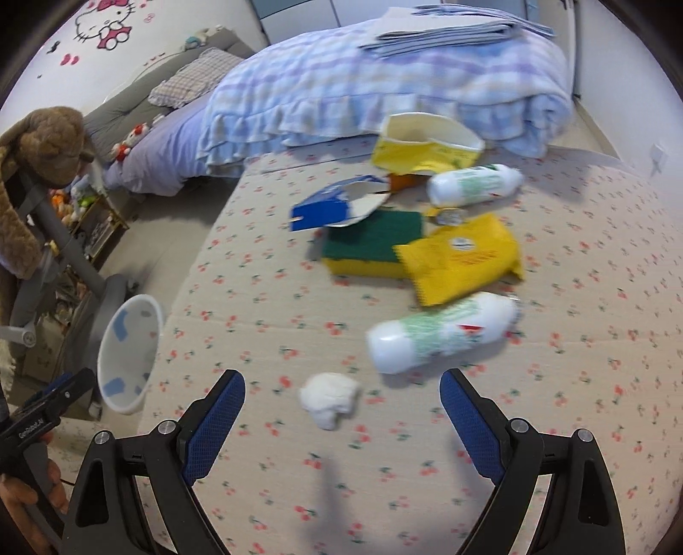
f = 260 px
(1) Would you say the yellow carton at [427, 147] is behind the yellow bag at [461, 256], depth-wise, from the camera's view?
Options: Yes | No
Solution: Yes
(2) Does the surface at [216, 265] fall at a range of less than 63 centimeters from the camera?
Options: No | Yes
Solution: Yes
(3) Which one is less deep in the scene, the mattress at [555, 384] or the blue checked quilt at [384, 86]?
Options: the blue checked quilt | the mattress
Solution: the mattress
(4) how far away is the surface at [267, 332] from the camera in this shot
Options: 23.5 centimeters | 37.6 centimeters
Solution: 23.5 centimeters
